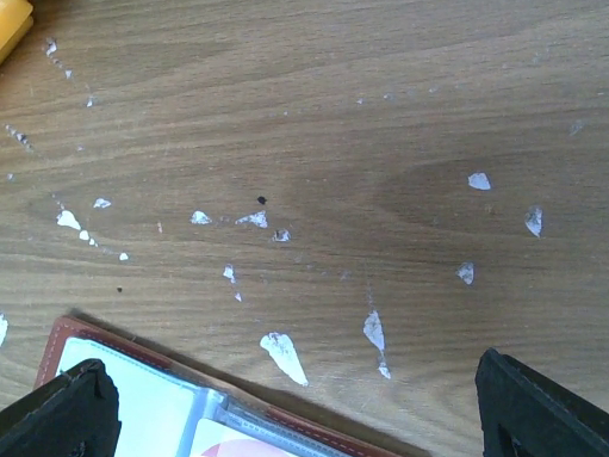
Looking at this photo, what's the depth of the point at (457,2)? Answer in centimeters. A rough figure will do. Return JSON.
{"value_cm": 17}
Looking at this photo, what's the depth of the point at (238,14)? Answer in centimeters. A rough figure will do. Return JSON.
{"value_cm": 19}
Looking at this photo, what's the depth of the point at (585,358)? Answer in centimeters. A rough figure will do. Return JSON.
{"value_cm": 14}
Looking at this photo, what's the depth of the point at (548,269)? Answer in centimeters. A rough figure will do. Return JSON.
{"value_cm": 15}
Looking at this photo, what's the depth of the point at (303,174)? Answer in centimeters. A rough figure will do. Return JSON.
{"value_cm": 18}
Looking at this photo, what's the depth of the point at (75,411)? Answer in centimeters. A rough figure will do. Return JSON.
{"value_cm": 8}
